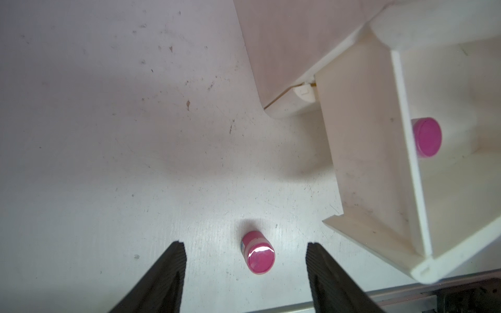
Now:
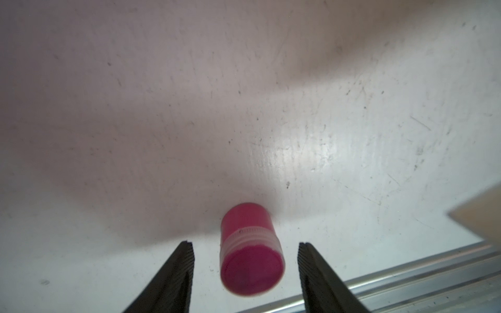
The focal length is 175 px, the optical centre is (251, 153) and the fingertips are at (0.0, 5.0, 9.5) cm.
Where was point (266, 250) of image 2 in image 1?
[268, 249]
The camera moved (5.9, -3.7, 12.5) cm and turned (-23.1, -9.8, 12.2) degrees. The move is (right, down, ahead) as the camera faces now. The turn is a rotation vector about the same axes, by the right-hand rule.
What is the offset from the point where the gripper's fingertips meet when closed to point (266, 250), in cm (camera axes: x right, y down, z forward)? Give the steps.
Same point in image 1: (268, 249)
Lens distortion: small
Without the rotation = (268, 249) rotated by (23.1, 9.8, -12.2) degrees = (307, 164)
Shift in y = 164 − 250 = -86 px
Pixels from centre = 164 − 153 = 11 px
Depth = (focal length × move down − pixels from centre × move ahead) / shift = (175 × (-3.7) − 11 × 12.5) / (-86) = (-647.5 − 137.5) / (-86) = -785 / (-86) = 9.1 cm
Right of the camera ≈ 0.8 cm
Down from the camera ≈ 4.7 cm
Offset = (right, down, depth) − fingertips = (0.8, 4.7, 9.1) − (0.0, 5.0, 9.5) = (0.8, -0.3, -0.4) cm
Between the fingers? yes
